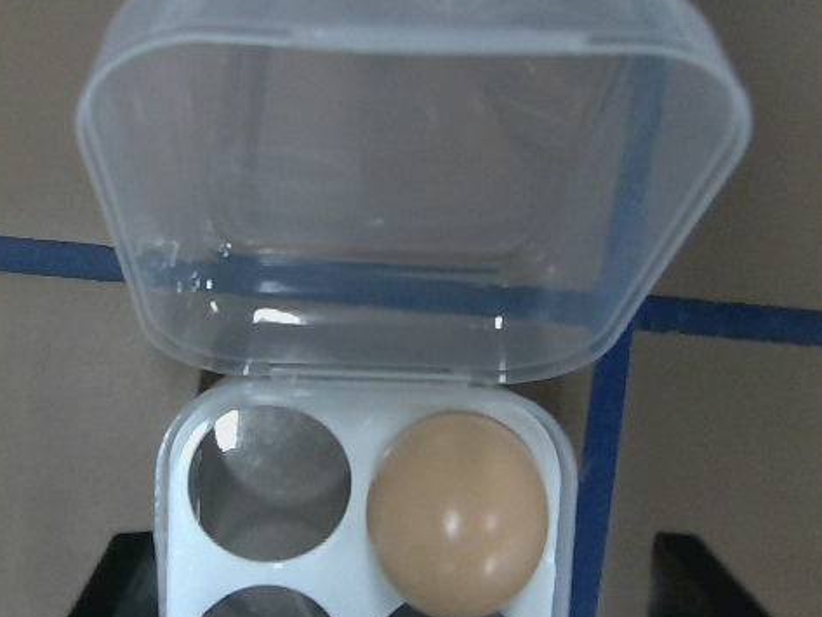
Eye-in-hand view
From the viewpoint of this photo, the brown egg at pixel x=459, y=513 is 17 cm away.
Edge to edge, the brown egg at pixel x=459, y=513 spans 4 cm.
